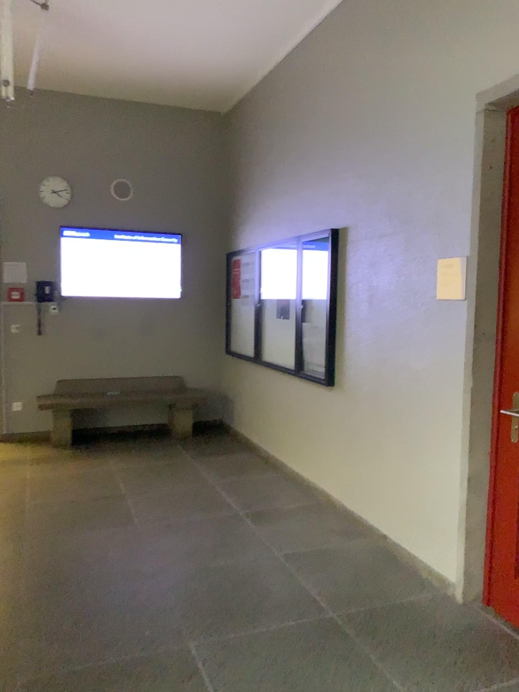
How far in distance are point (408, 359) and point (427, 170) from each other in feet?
3.40

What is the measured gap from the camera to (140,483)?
4.52 meters

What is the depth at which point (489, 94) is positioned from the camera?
2584mm

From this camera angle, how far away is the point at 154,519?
3.83 meters

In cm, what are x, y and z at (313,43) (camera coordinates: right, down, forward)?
(42, -222, 433)

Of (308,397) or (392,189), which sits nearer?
(392,189)

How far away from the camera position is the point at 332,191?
13.4ft

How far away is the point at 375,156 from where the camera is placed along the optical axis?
3.55 m

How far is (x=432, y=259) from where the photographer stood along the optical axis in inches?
120

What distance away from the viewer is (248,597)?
9.41ft

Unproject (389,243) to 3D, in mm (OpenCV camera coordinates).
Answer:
(780, -567, 3428)

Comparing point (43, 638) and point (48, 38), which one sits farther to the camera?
point (48, 38)

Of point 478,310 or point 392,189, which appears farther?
point 392,189

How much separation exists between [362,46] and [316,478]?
3.02 meters

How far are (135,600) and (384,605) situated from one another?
1215 mm

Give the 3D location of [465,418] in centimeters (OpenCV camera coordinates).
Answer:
(100, 39, 277)

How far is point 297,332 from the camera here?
4.62m

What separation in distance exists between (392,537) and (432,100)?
2472 millimetres

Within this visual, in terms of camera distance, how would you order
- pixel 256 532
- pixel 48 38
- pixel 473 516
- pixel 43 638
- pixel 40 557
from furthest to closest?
1. pixel 48 38
2. pixel 256 532
3. pixel 40 557
4. pixel 473 516
5. pixel 43 638

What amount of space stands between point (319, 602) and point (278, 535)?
0.80 meters

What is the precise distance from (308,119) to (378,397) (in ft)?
7.43

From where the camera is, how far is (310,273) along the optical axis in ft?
14.5

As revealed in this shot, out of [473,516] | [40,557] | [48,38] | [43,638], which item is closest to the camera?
[43,638]
